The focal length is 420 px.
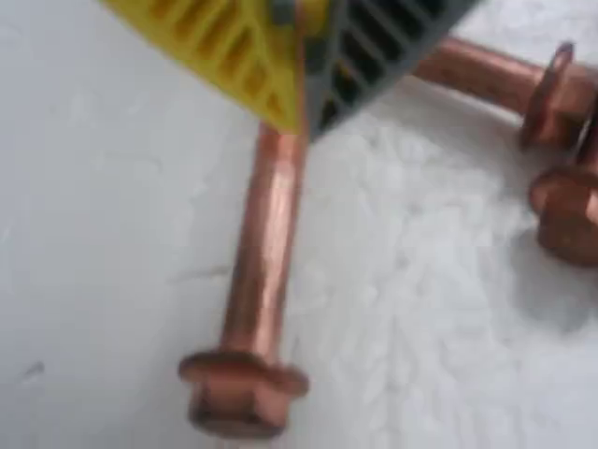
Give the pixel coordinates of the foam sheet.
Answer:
[104, 207]

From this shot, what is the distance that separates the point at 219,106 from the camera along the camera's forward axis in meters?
0.171
